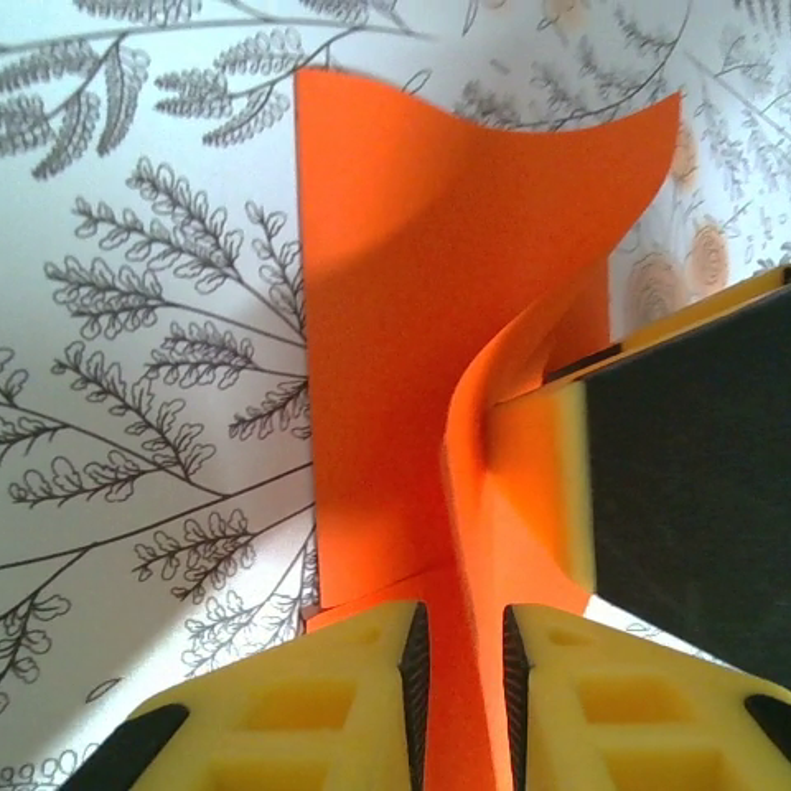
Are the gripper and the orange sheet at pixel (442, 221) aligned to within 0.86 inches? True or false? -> false
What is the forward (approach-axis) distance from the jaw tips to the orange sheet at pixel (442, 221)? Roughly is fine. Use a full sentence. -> The forward offset of the orange sheet at pixel (442, 221) from the gripper's fingertips along the approach axis is 3 inches.
